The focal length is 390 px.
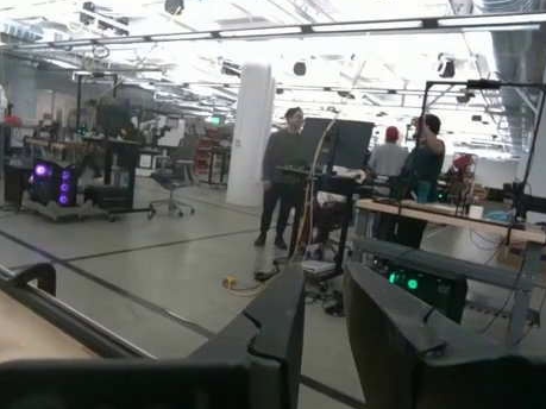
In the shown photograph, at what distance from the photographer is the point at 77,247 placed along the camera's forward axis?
349.7 centimetres

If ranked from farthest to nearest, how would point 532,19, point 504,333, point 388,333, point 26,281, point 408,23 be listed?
1. point 408,23
2. point 532,19
3. point 504,333
4. point 26,281
5. point 388,333

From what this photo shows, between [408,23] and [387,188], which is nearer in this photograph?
[387,188]

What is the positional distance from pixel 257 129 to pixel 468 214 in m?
3.47

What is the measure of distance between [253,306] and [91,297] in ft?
9.30

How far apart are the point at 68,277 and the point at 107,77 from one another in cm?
352.2

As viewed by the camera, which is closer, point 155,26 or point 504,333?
point 504,333

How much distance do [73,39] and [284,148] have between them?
149.61 inches

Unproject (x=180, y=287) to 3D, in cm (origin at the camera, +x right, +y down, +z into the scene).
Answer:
(-70.2, 62.9, 294.7)

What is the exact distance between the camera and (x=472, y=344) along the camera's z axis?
61mm

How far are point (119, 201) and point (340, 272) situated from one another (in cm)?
285.9

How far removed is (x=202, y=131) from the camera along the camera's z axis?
5707mm

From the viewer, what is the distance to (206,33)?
204.95 inches

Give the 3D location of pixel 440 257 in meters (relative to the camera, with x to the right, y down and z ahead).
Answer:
(1.159, 0.367, 2.620)

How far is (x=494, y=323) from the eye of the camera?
284.0 cm

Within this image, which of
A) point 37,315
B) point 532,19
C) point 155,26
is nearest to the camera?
point 37,315

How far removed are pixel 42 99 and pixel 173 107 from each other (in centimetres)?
169.8

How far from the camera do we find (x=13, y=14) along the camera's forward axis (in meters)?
5.13

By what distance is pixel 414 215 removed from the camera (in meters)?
2.61

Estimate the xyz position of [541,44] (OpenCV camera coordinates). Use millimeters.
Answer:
(3226, -1920, 4517)

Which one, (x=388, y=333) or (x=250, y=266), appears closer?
(x=388, y=333)

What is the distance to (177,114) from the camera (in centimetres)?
559.5

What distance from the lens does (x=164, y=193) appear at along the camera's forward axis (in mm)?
5811
